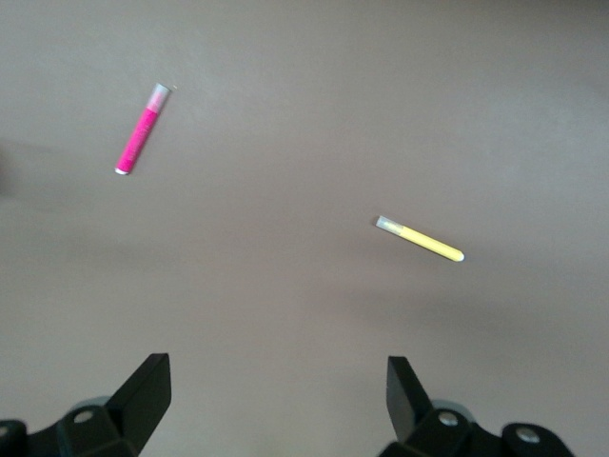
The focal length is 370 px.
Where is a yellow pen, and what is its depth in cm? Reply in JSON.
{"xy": [420, 239], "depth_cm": 51.9}
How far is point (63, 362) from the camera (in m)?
0.58
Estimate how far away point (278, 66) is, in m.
0.48
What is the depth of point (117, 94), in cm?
49.2
